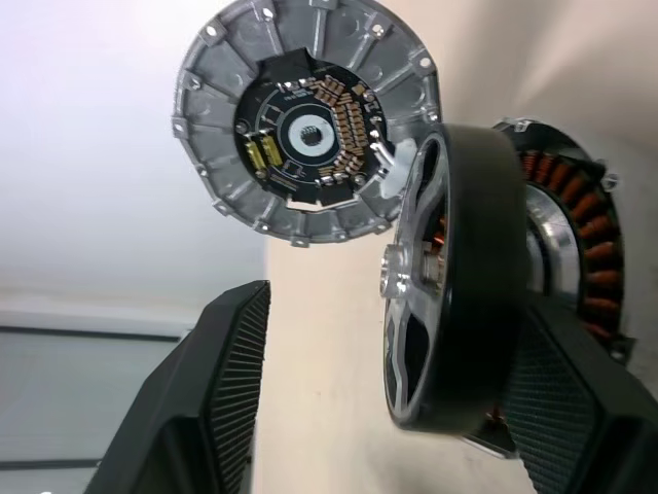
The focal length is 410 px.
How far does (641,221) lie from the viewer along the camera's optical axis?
9.3 centimetres

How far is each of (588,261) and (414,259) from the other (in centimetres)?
4.2

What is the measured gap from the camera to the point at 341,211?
0.156 meters

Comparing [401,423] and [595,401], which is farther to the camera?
[401,423]

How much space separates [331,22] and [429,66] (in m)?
0.033

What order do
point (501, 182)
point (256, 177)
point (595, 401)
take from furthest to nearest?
point (256, 177)
point (501, 182)
point (595, 401)

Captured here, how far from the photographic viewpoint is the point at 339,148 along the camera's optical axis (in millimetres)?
143

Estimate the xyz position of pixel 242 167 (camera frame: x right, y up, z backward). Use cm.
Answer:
(-3.0, 2.9, -14.6)

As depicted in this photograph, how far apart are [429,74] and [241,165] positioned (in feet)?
0.230

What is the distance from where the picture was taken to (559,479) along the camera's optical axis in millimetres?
67

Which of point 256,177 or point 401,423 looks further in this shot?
point 256,177

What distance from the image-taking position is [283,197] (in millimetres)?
153

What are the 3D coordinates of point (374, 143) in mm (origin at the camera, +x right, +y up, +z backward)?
(17, 36, -141)

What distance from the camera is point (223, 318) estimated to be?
7.9 cm

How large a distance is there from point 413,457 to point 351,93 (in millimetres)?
172

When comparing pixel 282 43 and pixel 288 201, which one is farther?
pixel 288 201

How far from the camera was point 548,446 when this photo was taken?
0.071 m

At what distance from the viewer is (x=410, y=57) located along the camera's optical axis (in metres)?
0.123

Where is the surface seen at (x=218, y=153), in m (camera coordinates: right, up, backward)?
(-0.037, 0.033, -0.142)

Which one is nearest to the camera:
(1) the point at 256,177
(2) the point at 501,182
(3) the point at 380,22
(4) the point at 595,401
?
(4) the point at 595,401

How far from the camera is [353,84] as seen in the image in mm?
130

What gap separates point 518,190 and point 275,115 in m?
0.086

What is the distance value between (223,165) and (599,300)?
119 mm
